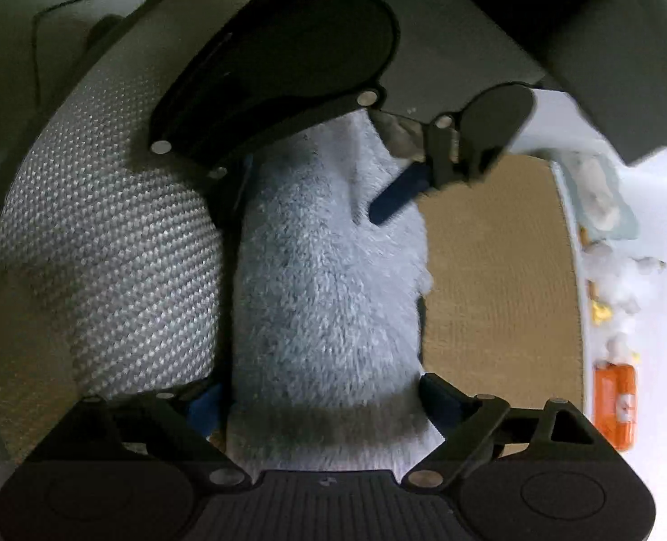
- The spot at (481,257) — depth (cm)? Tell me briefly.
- The depth is 70.4 cm.
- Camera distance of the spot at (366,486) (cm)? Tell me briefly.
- It's roughly 5.8 cm from the lens.
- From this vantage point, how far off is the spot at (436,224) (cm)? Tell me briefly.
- Looks like 74.5 cm.
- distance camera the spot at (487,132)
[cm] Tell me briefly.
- 22.0 cm or so.
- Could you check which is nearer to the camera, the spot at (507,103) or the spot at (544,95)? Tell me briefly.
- The spot at (507,103) sits closer.
